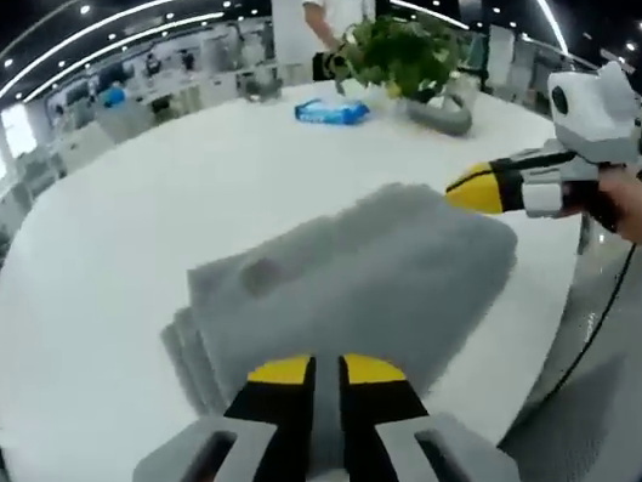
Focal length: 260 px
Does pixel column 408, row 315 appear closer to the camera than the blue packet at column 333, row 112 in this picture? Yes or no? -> yes
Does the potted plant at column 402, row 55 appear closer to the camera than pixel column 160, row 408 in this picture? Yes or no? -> no
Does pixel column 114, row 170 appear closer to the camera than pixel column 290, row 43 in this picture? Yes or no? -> yes
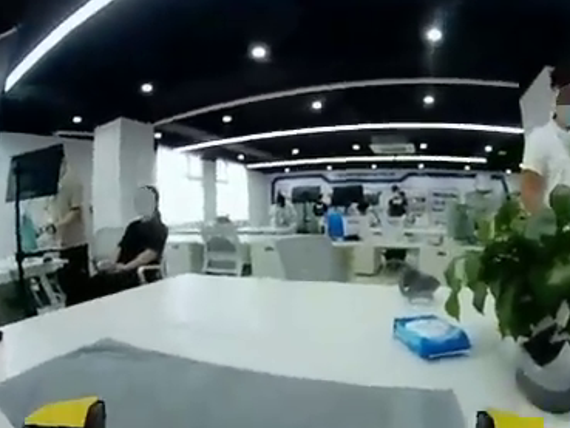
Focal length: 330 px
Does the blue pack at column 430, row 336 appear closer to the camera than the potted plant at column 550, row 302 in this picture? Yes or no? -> no
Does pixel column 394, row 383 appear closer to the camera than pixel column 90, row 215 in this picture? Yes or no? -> yes
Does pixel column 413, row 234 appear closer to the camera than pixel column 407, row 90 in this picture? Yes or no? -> yes
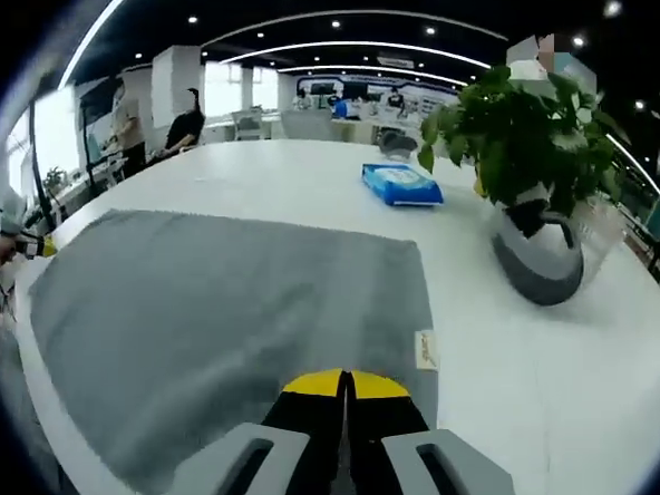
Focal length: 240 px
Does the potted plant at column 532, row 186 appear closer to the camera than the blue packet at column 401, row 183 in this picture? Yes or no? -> yes
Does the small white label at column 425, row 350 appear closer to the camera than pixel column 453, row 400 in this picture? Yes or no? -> no
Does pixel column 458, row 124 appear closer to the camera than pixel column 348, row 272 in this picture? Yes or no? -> no
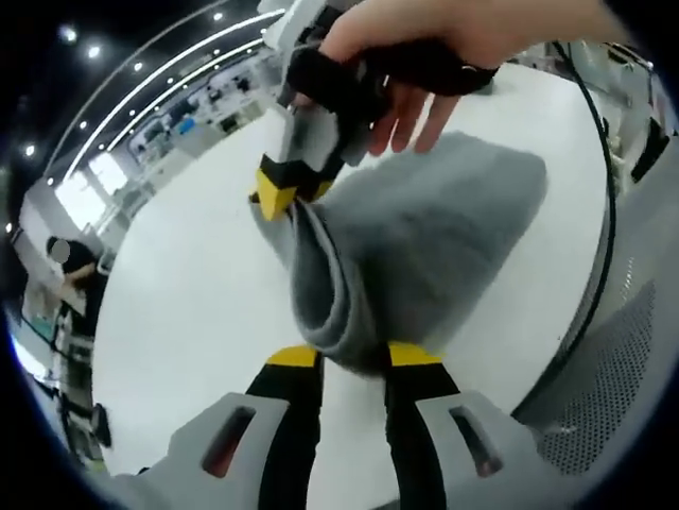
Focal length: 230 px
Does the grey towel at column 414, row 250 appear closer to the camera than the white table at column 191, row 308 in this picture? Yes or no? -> yes
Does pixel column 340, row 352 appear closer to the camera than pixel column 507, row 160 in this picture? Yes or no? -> yes
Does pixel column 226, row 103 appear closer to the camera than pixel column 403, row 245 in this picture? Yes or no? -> no
